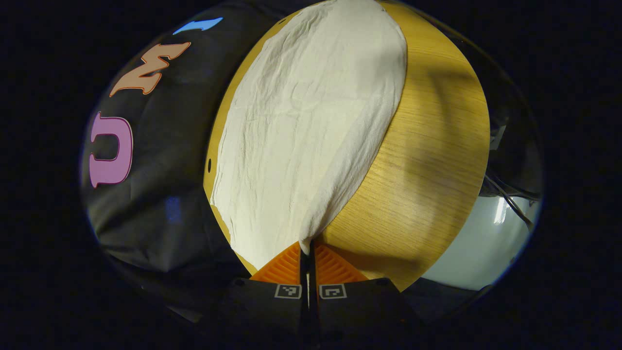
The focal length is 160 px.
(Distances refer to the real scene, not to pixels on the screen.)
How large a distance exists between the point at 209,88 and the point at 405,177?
704 millimetres

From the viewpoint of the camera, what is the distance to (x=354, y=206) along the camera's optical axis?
111 millimetres

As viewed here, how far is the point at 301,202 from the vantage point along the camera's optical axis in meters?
0.139

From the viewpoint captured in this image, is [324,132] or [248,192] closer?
[324,132]

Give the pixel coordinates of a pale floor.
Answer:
[480, 242]

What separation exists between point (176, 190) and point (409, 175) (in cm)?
71.7

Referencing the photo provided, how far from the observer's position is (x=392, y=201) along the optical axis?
9.2 centimetres

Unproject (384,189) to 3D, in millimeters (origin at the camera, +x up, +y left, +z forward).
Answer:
(-8, -50, 96)

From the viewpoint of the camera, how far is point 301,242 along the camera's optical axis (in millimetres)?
125

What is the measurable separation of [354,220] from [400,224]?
3.5cm

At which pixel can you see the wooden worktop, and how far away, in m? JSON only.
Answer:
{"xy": [427, 160], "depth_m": 0.075}

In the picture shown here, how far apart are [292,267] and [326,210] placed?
0.185 ft

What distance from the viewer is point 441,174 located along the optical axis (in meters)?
0.069

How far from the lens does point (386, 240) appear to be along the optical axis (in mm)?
93

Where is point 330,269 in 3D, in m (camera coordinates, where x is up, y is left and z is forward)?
(-0.069, -0.013, 0.087)

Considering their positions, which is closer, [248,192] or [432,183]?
[432,183]

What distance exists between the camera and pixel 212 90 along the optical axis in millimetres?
439

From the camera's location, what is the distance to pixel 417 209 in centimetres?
8.0

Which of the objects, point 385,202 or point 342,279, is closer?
point 342,279
